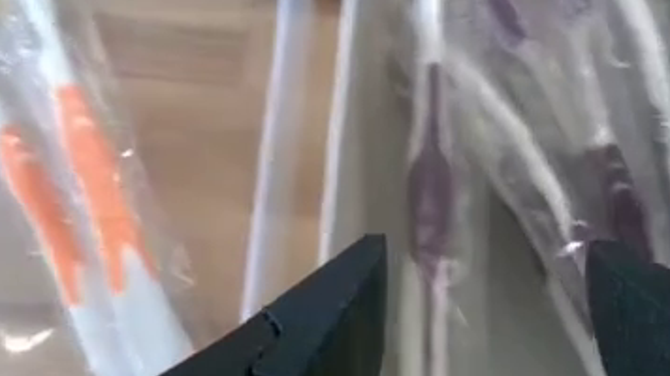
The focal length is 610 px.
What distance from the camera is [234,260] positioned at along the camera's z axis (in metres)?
0.212

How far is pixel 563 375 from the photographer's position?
184mm

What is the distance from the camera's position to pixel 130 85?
224 millimetres

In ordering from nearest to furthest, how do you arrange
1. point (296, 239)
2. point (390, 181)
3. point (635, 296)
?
1. point (635, 296)
2. point (390, 181)
3. point (296, 239)

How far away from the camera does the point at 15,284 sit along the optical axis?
0.224m

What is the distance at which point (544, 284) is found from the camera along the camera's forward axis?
0.587 feet

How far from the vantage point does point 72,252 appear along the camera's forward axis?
0.184 metres

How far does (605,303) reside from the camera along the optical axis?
0.301 ft

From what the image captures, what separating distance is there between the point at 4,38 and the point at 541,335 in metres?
0.180

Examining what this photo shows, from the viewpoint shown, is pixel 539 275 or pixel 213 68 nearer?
pixel 539 275

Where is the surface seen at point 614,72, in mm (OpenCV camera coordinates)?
(69, -29, 142)

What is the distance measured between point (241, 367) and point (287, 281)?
143 mm

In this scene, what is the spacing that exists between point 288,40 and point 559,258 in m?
0.117

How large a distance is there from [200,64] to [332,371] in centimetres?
16.8

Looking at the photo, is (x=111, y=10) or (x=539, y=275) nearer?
(x=539, y=275)

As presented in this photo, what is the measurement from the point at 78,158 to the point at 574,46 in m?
0.139

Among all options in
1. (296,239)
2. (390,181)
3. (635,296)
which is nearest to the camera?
(635,296)

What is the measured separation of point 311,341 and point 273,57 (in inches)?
6.28

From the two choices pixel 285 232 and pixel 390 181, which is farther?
pixel 285 232

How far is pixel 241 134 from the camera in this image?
216mm

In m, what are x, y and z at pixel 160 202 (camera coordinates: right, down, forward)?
(-0.058, 0.004, 0.218)

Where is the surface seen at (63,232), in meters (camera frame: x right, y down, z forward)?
(-0.075, 0.012, 0.185)

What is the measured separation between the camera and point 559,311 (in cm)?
17.6
